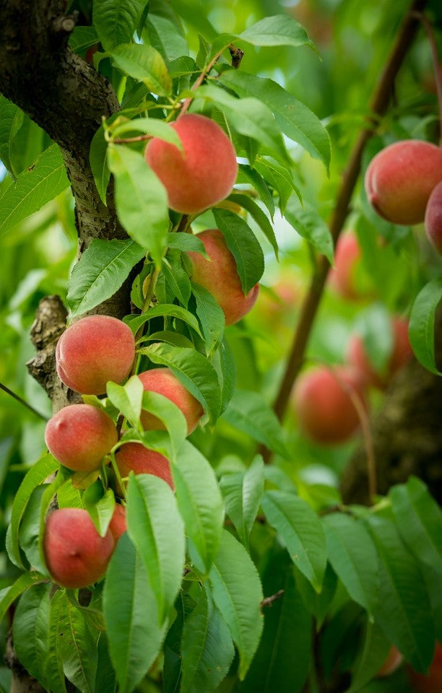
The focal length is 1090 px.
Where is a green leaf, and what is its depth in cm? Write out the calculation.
Location: (401, 597)
Edge pixels: (380, 516), (422, 670)
Size in pixels = sqrt((422 - 380)^2 + (670 - 516)^2) = 160 px
Actual size ≈ 13.7 cm
Depth = focal length * actual size / size in pixels = 1090 * 13.7 / 160 = 93.3 cm
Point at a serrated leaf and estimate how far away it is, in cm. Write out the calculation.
Location: (157, 535)
Edge pixels: (145, 475), (162, 622)
Size in pixels = sqrt((162 - 145)^2 + (622 - 475)^2) = 148 px
Actual size ≈ 8.7 cm
Depth = focal length * actual size / size in pixels = 1090 * 8.7 / 148 = 64.1 cm
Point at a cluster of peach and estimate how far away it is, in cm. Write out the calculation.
Location: (116, 356)
Edge pixels: (58, 580), (217, 125)
Size in pixels = sqrt((217 - 58)^2 + (580 - 125)^2) = 482 px
Actual size ≈ 31.6 cm
Depth = focal length * actual size / size in pixels = 1090 * 31.6 / 482 = 71.5 cm
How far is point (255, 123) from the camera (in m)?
0.68
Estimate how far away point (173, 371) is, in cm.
72.1
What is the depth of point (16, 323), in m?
1.17
